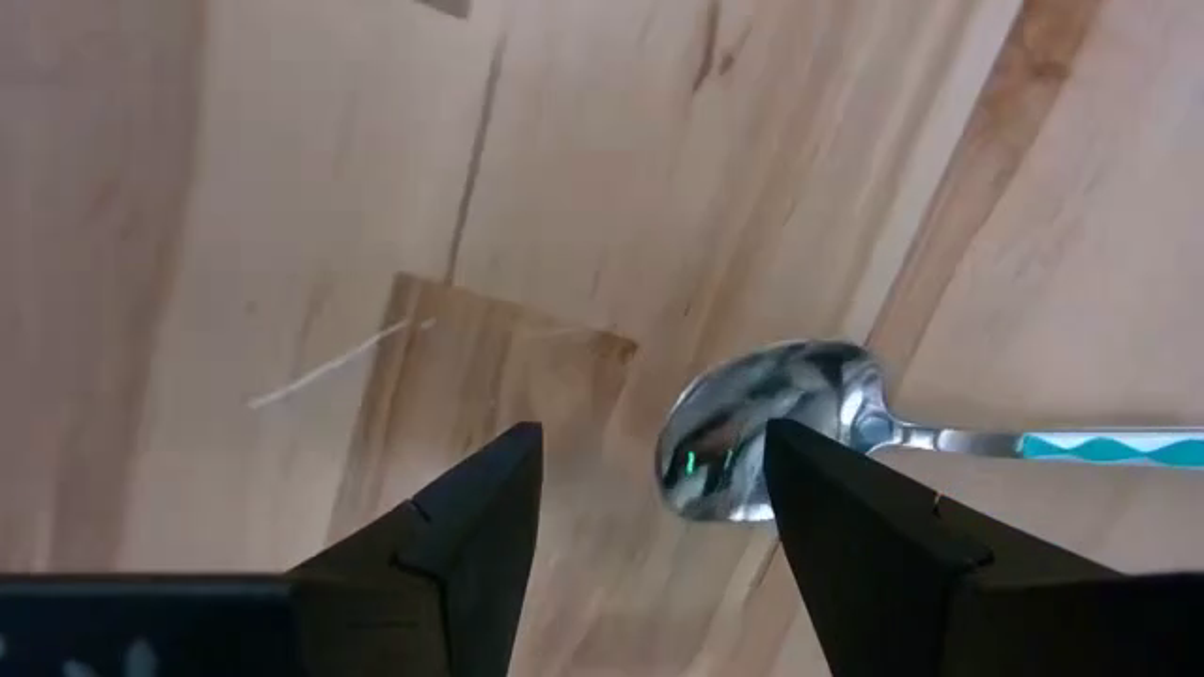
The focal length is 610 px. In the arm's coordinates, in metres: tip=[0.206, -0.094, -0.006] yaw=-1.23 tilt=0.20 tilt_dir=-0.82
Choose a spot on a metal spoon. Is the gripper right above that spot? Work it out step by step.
Metal spoon: pixel (764, 452)
Going straight down, the gripper lands at: (651, 434)
Offset right in the picture ≈ 0.019 m
Offset up in the picture ≈ -0.001 m
Picture right, in the arm's axes = (cos(yaw), sin(yaw)) = (cos(-1.23), sin(-1.23)) = (0.334, -0.942)
Picture up, in the arm's axes = (-sin(yaw), cos(yaw)) = (0.942, 0.334)
Move = offset right · picture right + offset up · picture up = 0.019 · (0.334, -0.942) + (-0.001) · (0.942, 0.334) = (0.005, -0.018) m
Goal = tip + move = (0.206, -0.094) + (0.005, -0.018) = (0.211, -0.112) m
Distance to move = √(0.005² + (-0.018)²) = 0.019 m
Lined up (within 0.02 m)? 0.019 < 0.02, so yes
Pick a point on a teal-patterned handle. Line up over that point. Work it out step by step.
Teal-patterned handle: pixel (1110, 448)
Going straight down, the gripper lands at: (651, 434)
Offset right in the picture ≈ 0.103 m
Offset up in the picture ≈ -0.011 m
Picture right, in the arm's axes = (cos(yaw), sin(yaw)) = (cos(-1.23), sin(-1.23)) = (0.334, -0.942)
Picture up, in the arm's axes = (-sin(yaw), cos(yaw)) = (0.942, 0.334)
Move = offset right · picture right + offset up · picture up = 0.103 · (0.334, -0.942) + (-0.011) · (0.942, 0.334) = (0.024, -0.101) m
Goal = tip + move = (0.206, -0.094) + (0.024, -0.101) = (0.230, -0.195) m
Distance to move = √(0.024² + (-0.101)²) = 0.104 m
Lined up before the move (within 0.02 m)? 0.104 ≥ 0.02, so no
